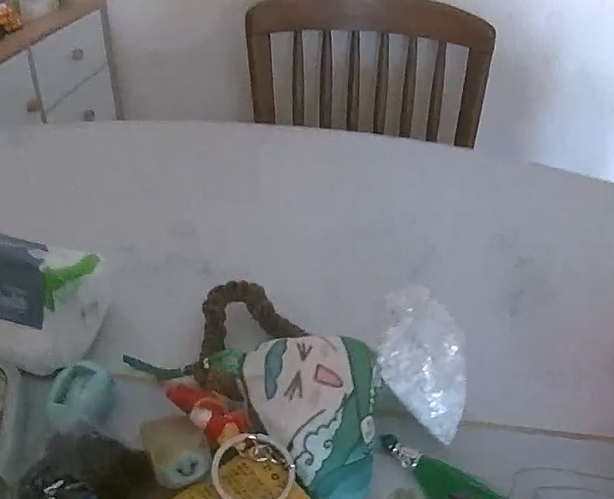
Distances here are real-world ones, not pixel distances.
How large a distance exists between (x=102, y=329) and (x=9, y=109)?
2.240 feet

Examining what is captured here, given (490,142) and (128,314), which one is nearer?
(128,314)

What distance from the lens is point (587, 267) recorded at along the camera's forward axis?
36.3cm

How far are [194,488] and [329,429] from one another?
0.056 meters

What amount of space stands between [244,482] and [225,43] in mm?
1096

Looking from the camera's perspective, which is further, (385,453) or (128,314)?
(128,314)

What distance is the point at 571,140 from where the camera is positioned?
1.153 metres

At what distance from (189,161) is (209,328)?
218 mm

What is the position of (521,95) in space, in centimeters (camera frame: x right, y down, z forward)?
(45.5, -34.8, 111.6)

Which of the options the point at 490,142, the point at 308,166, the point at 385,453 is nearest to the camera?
the point at 385,453

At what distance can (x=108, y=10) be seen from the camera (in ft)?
3.623

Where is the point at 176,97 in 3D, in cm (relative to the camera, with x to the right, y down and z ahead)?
(-28.7, -35.3, 121.9)

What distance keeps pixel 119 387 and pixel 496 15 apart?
1056mm

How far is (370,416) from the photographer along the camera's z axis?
0.221m

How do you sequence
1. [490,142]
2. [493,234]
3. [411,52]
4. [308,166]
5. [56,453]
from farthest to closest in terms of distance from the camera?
[490,142] → [411,52] → [308,166] → [493,234] → [56,453]

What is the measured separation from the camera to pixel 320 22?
1.006 m

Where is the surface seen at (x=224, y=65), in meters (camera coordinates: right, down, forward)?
(-0.171, -0.407, 1.167)

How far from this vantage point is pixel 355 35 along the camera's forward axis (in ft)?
3.443

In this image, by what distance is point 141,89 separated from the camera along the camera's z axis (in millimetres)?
1215

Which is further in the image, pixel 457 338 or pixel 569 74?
pixel 569 74

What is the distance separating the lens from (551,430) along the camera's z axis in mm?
251

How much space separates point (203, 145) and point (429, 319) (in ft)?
1.010

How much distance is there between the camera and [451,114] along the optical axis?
108.8cm
